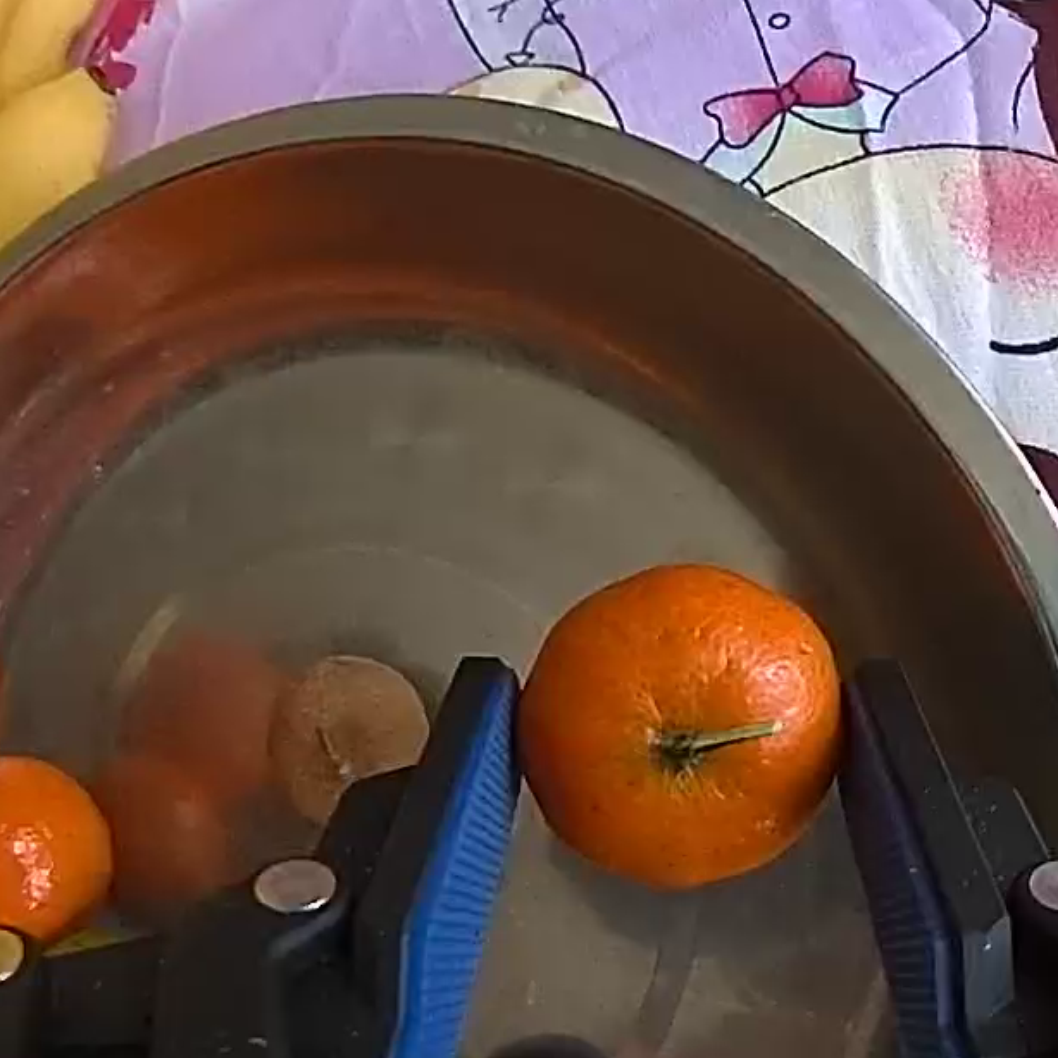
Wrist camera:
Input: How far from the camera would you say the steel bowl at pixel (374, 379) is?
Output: 17.5 centimetres
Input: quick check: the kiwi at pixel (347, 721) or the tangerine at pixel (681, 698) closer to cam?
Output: the tangerine
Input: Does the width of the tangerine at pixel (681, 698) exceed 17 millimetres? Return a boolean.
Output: true
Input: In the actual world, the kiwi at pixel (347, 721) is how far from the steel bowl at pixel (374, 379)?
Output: 6.1 centimetres
